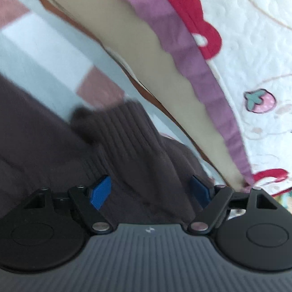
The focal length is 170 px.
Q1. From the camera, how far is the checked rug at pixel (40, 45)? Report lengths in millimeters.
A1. That's 136 mm.

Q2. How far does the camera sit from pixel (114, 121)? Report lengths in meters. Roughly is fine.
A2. Looks like 0.15 m.

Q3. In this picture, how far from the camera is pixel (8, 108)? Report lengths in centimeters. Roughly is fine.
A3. Roughly 10 cm from the viewpoint.

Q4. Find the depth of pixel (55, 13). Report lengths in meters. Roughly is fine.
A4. The depth is 0.15 m.

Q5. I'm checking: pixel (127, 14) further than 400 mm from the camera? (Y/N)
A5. N

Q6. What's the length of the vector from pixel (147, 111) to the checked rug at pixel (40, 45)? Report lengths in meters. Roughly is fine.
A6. The distance is about 0.19 m.

